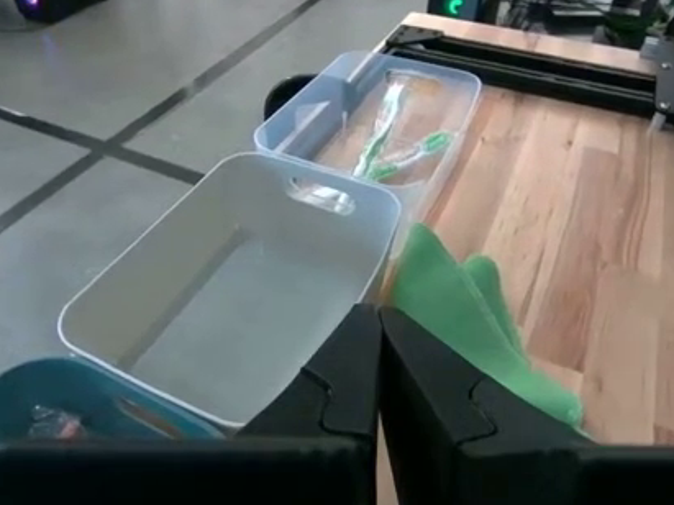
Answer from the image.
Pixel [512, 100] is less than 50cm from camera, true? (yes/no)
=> no
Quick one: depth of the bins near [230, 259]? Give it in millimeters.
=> The bins near [230, 259] sits about 419mm away.
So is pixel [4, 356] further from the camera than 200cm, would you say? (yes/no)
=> no
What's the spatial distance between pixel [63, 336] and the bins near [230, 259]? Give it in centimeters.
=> About 16.4cm apart.
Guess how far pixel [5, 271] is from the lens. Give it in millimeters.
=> About 1608mm.
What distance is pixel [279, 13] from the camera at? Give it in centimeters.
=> The depth is 320.0cm.
